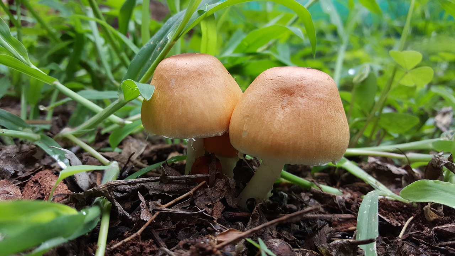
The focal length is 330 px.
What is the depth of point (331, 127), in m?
0.091
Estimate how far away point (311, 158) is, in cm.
8.9
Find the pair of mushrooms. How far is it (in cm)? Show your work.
Position in the image: (248, 117)
Edges: (144, 102), (348, 135)
Size in the image = √((348 − 144)² + (135 − 102)²) = 207 px
Real size ≈ 5.9 cm
Depth = focal length × real size ÷ size in the image = 330 × 5.9 ÷ 207 = 9.4 cm
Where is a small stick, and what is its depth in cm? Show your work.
Position in the image: (265, 225)
Edges: (214, 246), (317, 207)
Size in the image = √((317 − 214)² + (246 − 207)²) = 110 px
Real size ≈ 2.6 cm
Depth = focal length × real size ÷ size in the image = 330 × 2.6 ÷ 110 = 7.8 cm
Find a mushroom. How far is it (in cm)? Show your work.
Position in the image: (288, 124)
Edges: (239, 202), (329, 76)
Size in the image = √((329 − 239)² + (202 − 76)²) = 155 px
Real size ≈ 4.2 cm
Depth = focal length × real size ÷ size in the image = 330 × 4.2 ÷ 155 = 8.9 cm
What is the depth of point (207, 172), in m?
0.107
